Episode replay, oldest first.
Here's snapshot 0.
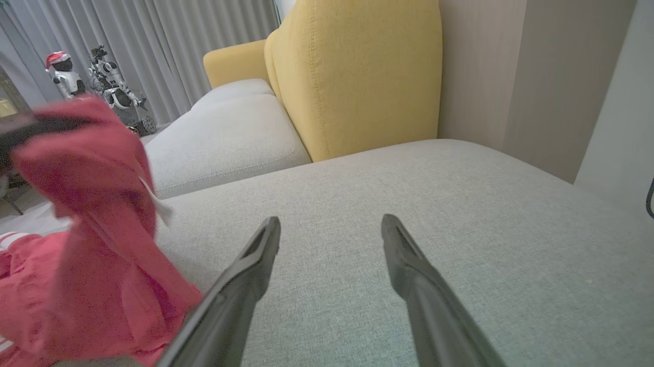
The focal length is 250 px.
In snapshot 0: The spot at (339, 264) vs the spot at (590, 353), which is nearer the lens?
spot at (590, 353)
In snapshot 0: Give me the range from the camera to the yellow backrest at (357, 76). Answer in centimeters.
49.8
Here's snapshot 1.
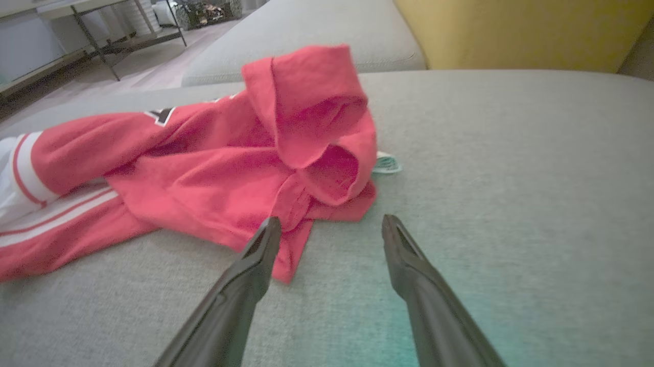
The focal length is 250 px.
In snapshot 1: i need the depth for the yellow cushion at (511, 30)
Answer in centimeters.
38.3
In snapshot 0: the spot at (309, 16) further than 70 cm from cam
no
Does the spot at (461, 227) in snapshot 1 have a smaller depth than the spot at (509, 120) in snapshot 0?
yes
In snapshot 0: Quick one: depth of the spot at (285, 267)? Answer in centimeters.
23.7
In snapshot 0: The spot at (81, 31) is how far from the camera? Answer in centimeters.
269.1
